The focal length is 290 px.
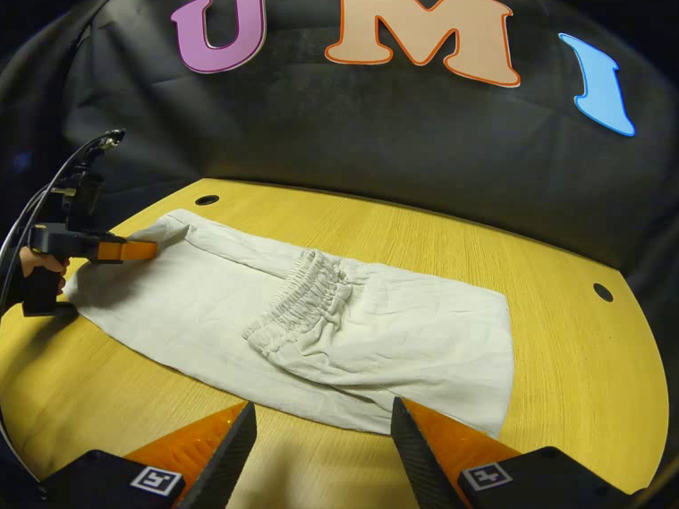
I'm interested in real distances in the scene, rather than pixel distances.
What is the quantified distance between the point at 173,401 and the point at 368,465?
0.192m

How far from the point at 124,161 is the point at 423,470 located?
1063 mm

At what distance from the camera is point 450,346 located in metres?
0.259

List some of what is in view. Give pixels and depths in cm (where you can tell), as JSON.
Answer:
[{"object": "pale cream cotton trousers", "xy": [320, 335], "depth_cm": 26.9}, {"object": "gathered elastic waist", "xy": [297, 303], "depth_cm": 27.8}, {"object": "yellow wood-grain table", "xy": [581, 379]}]

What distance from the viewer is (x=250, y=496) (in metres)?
0.134

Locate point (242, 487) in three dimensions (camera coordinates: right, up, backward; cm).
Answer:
(-7.3, -20.2, -14.0)

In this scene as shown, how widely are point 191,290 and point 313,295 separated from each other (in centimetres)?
17.8

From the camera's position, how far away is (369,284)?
0.363 metres

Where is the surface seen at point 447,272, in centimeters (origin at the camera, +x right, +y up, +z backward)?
(16.5, -2.7, -41.4)

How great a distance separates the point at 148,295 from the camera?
0.326m

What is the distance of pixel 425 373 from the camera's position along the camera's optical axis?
22.5 cm

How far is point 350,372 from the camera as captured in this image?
8.98 inches

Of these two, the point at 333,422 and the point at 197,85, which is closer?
the point at 333,422

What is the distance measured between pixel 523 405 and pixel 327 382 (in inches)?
8.34

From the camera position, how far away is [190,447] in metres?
0.079

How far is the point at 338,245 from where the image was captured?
46.4 centimetres

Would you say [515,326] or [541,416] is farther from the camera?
[515,326]

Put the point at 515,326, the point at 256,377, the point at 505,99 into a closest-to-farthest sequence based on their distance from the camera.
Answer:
the point at 256,377 → the point at 515,326 → the point at 505,99
